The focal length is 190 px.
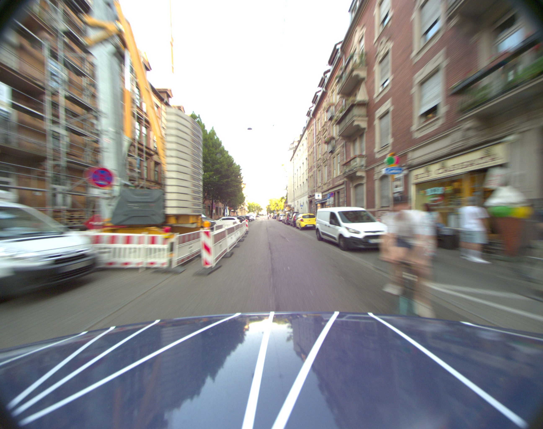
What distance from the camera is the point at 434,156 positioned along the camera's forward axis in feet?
26.0

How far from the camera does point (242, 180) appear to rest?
34578 millimetres

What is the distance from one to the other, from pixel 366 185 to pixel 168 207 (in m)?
12.3

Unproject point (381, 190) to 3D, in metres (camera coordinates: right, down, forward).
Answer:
(6.80, -1.63, 11.91)

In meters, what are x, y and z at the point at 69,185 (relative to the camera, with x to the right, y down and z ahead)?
(-12.31, -1.90, 11.55)

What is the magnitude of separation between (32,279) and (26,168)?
1214cm

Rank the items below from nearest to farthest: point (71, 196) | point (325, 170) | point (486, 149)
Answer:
1. point (486, 149)
2. point (71, 196)
3. point (325, 170)

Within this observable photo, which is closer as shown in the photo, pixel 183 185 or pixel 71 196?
pixel 183 185

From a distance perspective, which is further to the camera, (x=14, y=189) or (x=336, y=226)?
(x=14, y=189)

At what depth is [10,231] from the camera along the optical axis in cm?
383

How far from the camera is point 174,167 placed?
716cm

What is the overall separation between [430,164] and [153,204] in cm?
1150

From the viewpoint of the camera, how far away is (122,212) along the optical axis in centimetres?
727

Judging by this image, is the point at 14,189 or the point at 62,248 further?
the point at 14,189

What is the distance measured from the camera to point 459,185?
31.6 feet

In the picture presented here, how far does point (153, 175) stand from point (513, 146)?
2662cm

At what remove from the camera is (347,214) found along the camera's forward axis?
27.4 feet

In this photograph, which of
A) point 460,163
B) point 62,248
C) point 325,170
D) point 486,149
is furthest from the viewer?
point 325,170

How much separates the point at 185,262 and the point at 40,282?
308 cm

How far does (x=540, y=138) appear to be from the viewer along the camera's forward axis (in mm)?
4960

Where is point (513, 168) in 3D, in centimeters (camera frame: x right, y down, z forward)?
(683, -135, 541)

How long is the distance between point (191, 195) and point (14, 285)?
5.28m

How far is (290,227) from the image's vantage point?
22.4m
